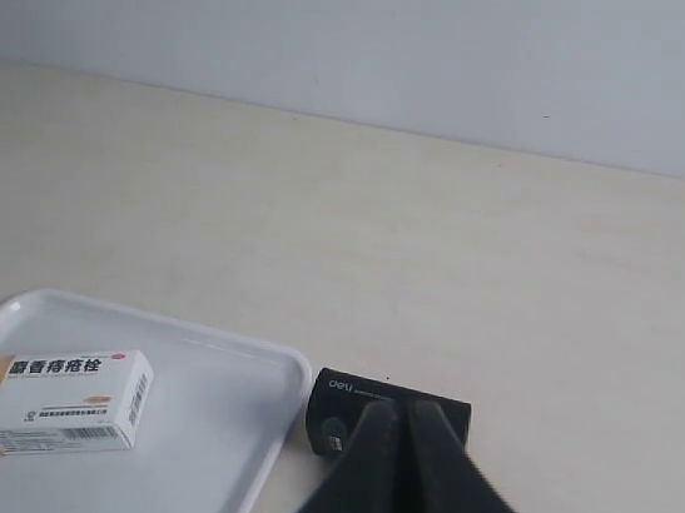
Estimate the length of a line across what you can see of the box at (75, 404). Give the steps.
Physical size ≈ 6.5 cm
Edge pixels: (73, 352), (78, 450)
Apparent size = √((78 − 73)² + (450 − 352)²) = 98 px
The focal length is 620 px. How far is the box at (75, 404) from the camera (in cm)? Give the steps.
Depth = focal length × physical size / apparent size = 620 × 6.5 / 98 = 41.1 cm
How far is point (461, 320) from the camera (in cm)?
47.8
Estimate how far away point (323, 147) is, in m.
0.656
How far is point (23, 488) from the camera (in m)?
0.390
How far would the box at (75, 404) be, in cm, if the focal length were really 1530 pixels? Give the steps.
Depth = focal length × physical size / apparent size = 1530 × 6.5 / 98 = 101.5 cm
